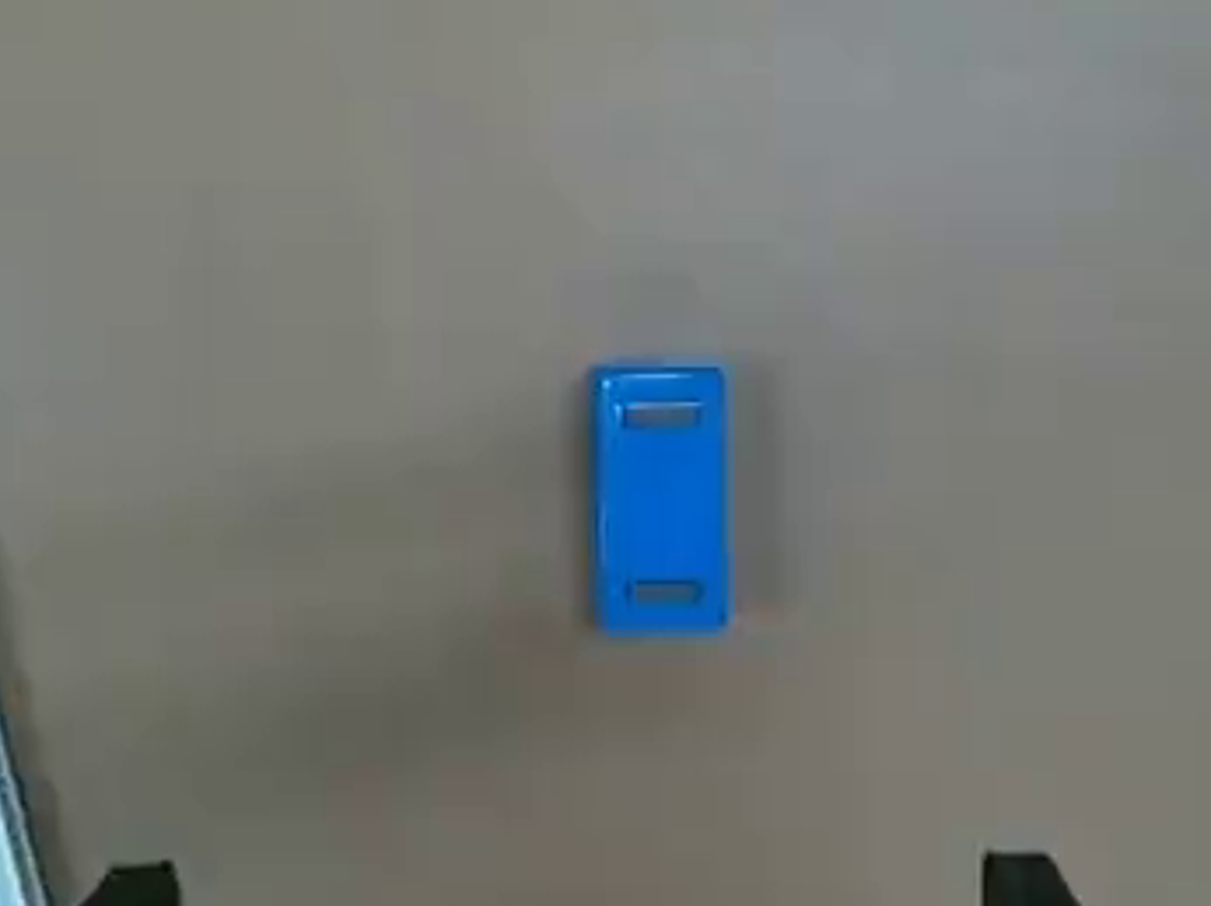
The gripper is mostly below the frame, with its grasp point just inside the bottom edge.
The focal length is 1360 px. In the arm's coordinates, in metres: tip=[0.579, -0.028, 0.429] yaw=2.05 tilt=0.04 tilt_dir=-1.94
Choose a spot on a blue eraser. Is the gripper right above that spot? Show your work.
Blue eraser: at (659, 411)
Spot straight below the gripper: (678, 445)
Error right in the picture ≈ -0.007 m
Error up in the picture ≈ 0.014 m
Picture right, in the arm's axes = (cos(yaw), sin(yaw)) = (cos(2.05), sin(2.05)) = (-0.461, 0.887)
Picture up, in the arm's axes = (-sin(yaw), cos(yaw)) = (-0.887, -0.461)
Move = error right × picture right + error up × picture up = -0.007 × (-0.461, 0.887) + 0.014 × (-0.887, -0.461) = (-0.009, -0.013) m
Goal = tip + move = (0.579, -0.028) + (-0.009, -0.013) = (0.570, -0.041) m
Length of the move = √((-0.009)² + (-0.013)²) = 0.016 m
Lined up (within 0.02 m)? 0.016 < 0.02, so yes
